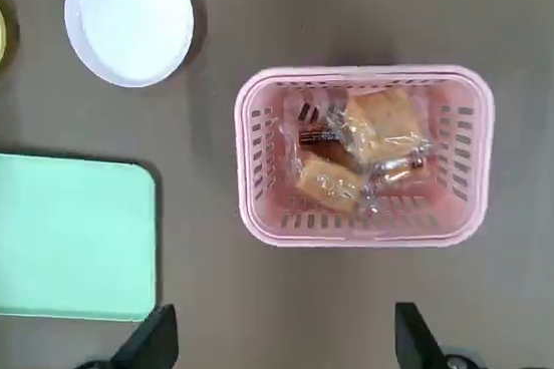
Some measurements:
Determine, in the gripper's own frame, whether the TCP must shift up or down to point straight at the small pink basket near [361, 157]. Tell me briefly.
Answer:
Move the gripper up.
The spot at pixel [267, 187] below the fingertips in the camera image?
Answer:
No.
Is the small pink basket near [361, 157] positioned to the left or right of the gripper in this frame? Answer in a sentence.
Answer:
To line up with the small pink basket near [361, 157], the gripper must shift right.
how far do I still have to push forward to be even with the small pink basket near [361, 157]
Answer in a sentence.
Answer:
Along the tool axis, the small pink basket near [361, 157] sits beyond the tool tip by 30.1cm.
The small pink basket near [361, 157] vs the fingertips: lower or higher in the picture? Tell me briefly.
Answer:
The small pink basket near [361, 157] is higher in the picture.
